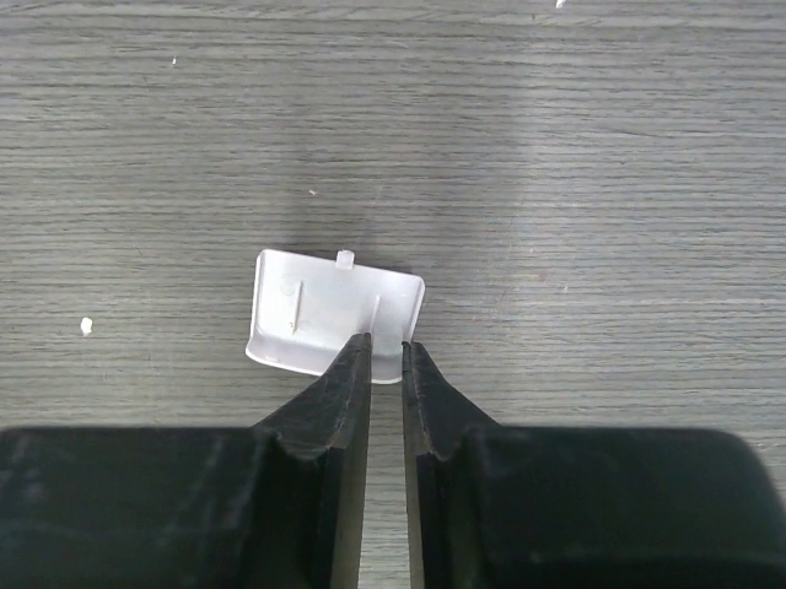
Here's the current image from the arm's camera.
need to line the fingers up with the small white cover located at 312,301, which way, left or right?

From the hand's current position, the small white cover located at 312,301 is to the left.

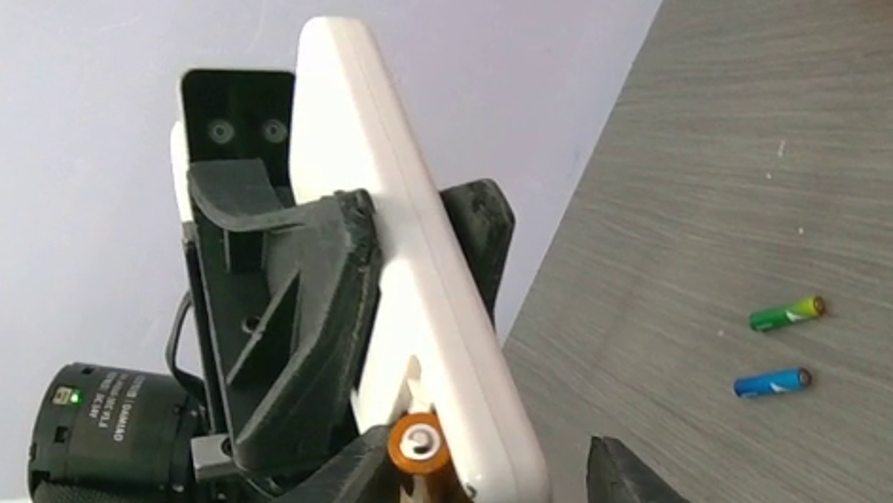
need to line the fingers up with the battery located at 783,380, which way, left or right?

From the hand's current position, the battery located at 783,380 is to the right.

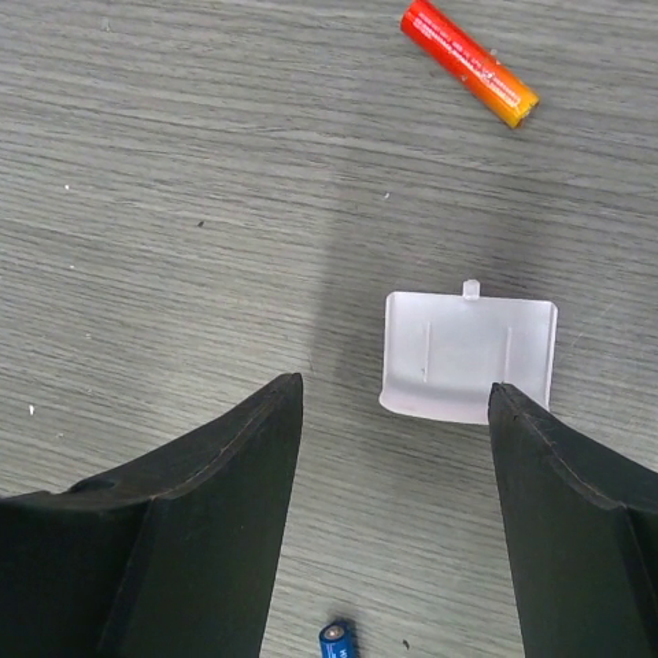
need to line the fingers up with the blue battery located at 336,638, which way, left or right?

From the hand's current position, the blue battery located at 336,638 is to the left.

